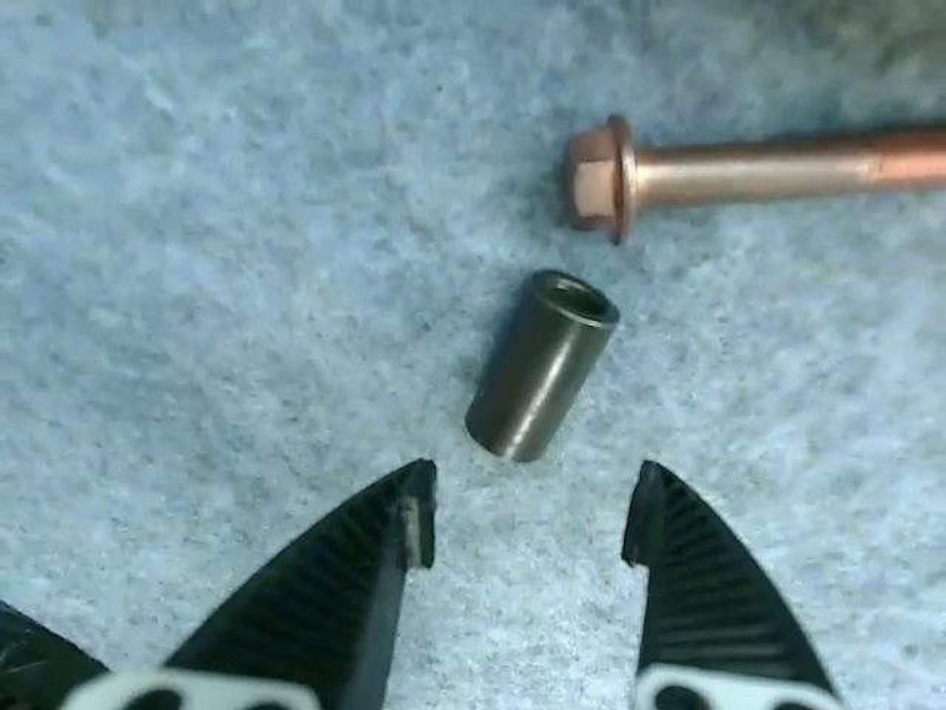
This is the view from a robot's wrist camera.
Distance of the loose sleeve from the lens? It's about 126mm away.
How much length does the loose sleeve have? It's about 40mm long.
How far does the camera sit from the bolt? Estimated at 106mm.
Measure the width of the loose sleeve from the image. Just about 19mm.
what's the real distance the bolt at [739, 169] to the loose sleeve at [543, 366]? roughly 48mm
